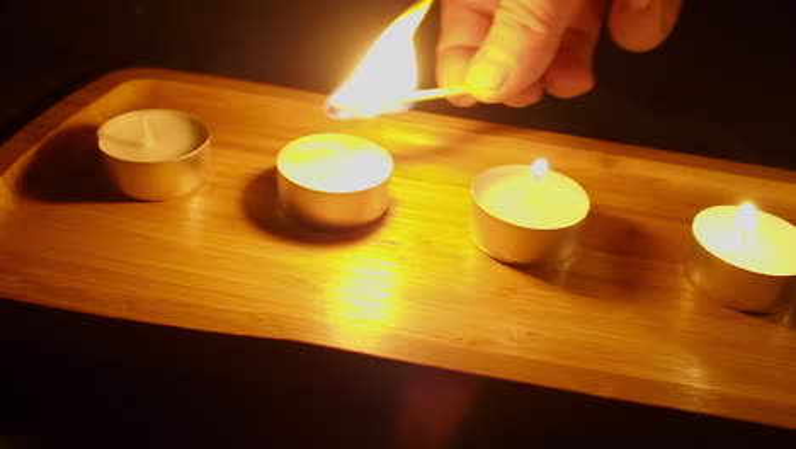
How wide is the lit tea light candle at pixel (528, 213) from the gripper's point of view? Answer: roughly 37 millimetres
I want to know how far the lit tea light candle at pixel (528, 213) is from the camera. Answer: About 401 millimetres.
